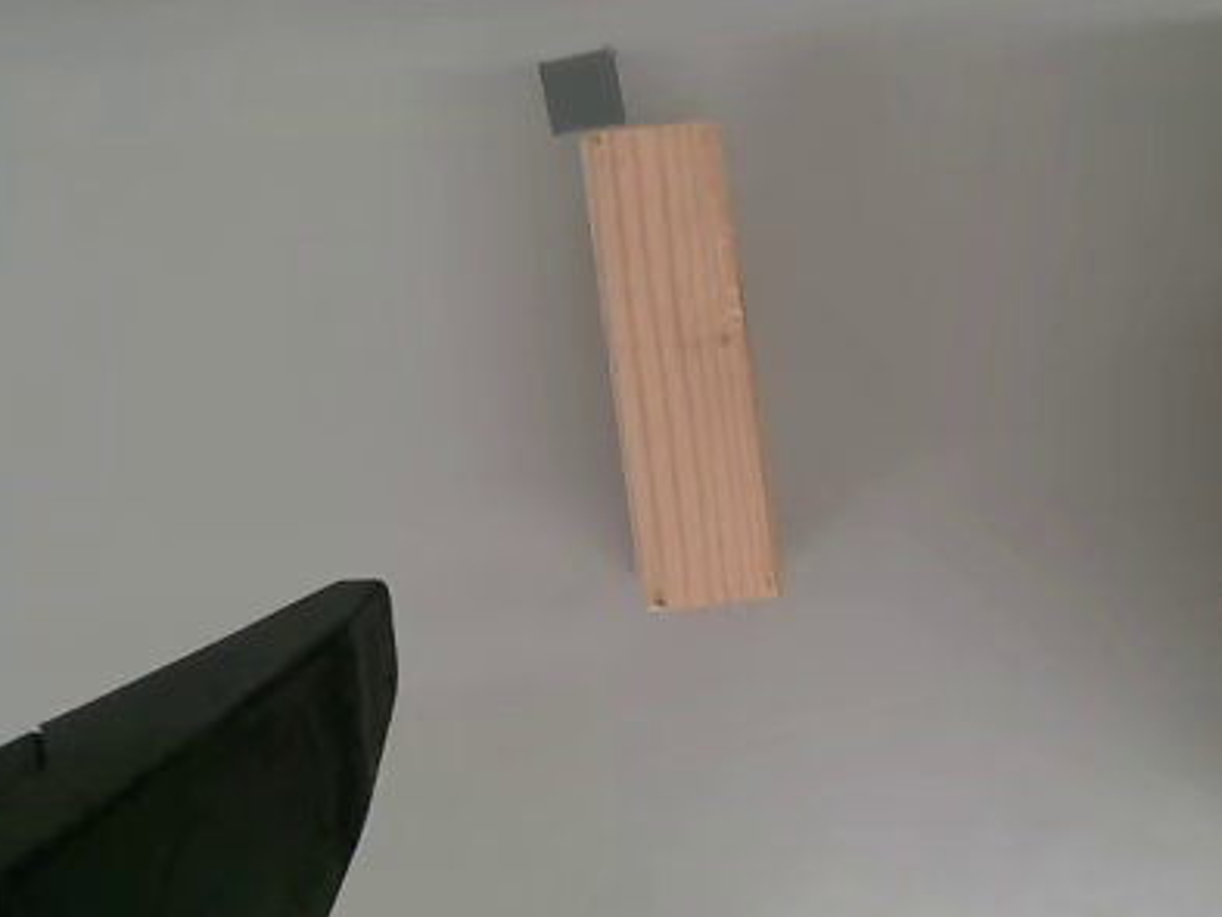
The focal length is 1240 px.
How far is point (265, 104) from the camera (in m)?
0.369
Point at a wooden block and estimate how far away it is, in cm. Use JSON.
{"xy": [657, 197], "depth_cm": 30.9}
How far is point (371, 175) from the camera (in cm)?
36.9
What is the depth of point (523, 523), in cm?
36.4
